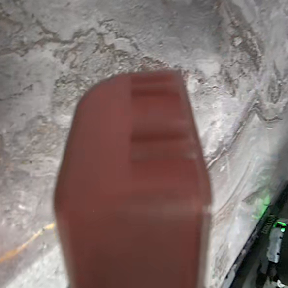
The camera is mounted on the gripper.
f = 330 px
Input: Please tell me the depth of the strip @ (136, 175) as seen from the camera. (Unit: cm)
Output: 5.1 centimeters.
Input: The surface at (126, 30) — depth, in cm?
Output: Depth: 18.9 centimeters.
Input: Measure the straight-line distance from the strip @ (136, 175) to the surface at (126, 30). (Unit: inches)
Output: Roughly 6.0 inches.
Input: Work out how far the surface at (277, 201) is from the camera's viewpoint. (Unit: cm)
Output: It's 43.6 centimeters away.
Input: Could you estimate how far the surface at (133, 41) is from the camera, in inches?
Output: I'd estimate 7.7 inches.
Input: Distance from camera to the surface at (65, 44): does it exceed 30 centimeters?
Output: No.
